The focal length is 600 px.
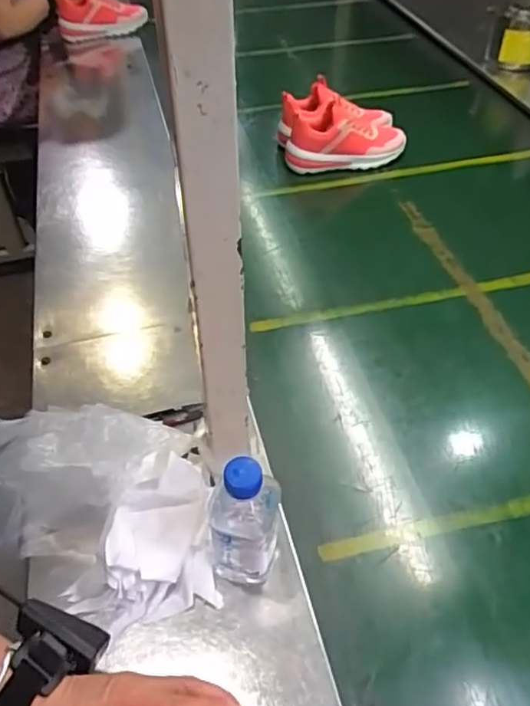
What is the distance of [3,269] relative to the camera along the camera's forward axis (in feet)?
6.082

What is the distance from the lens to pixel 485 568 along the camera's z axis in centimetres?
62.0

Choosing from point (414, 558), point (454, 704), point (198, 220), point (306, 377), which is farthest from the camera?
point (306, 377)

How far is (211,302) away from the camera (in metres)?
0.468

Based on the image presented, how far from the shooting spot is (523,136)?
1.337 meters

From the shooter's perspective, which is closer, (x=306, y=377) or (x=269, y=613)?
(x=269, y=613)

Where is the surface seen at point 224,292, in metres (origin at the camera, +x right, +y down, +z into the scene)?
(-0.032, -0.047, 0.464)

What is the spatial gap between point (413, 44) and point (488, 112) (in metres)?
0.312

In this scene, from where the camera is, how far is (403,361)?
0.822 metres

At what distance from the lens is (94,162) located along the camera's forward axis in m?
1.122

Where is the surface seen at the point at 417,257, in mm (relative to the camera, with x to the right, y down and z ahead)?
(240, -150, 950)

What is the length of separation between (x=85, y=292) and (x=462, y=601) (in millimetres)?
645

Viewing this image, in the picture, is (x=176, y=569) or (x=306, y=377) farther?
(x=306, y=377)

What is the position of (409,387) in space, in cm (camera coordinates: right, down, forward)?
(19.1, 4.5, 79.6)

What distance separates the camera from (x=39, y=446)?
0.626 metres

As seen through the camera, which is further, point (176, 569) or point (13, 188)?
point (13, 188)

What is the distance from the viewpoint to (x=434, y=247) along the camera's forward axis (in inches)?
39.75

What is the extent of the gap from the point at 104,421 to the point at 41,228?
0.533 meters

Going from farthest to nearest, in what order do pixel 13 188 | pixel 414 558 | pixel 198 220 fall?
pixel 13 188
pixel 414 558
pixel 198 220

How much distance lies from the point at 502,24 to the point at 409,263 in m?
0.795

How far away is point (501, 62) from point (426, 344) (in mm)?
896

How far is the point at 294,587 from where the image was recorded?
59.0 cm

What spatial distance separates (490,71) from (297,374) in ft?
3.311
